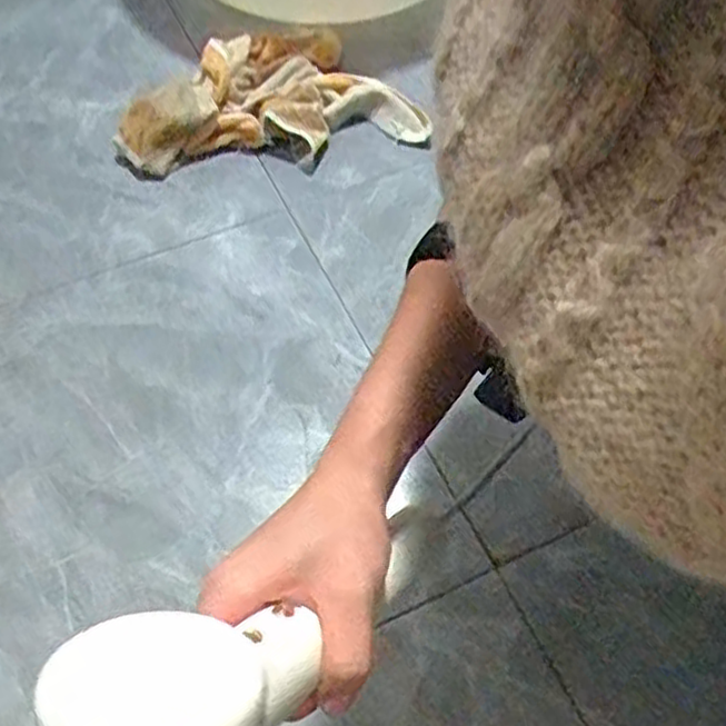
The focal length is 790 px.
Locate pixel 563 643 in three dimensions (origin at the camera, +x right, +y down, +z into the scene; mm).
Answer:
(139, 195, 550)

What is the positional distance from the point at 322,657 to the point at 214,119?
0.584 m

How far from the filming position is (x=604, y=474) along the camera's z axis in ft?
0.836

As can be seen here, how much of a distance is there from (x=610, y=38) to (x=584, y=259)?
0.212ft

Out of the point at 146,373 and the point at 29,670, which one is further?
the point at 146,373

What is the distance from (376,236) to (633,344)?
51.9 centimetres

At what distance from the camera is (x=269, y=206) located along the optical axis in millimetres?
752

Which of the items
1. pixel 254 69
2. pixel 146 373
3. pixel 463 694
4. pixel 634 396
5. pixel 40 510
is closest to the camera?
pixel 634 396

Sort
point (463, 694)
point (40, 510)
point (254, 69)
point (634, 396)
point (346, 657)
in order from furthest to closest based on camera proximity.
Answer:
1. point (254, 69)
2. point (40, 510)
3. point (463, 694)
4. point (346, 657)
5. point (634, 396)

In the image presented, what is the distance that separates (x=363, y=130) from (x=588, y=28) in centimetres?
58.8

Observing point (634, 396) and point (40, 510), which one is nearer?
point (634, 396)

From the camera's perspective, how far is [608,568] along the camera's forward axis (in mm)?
571

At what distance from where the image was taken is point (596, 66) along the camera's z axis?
23.5 cm

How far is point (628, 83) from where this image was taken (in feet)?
0.771

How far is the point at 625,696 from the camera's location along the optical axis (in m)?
0.527

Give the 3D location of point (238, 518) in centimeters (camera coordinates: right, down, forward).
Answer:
(-9.4, 11.8, 59.8)

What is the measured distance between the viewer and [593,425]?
0.254 meters

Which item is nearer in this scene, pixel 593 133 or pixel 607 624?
pixel 593 133

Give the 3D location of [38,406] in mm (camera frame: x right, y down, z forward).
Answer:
(-261, 35, 638)

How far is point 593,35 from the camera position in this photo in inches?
9.16

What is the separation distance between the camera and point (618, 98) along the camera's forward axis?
23.7 centimetres

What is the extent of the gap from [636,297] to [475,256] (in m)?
0.056

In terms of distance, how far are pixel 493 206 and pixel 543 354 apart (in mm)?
52
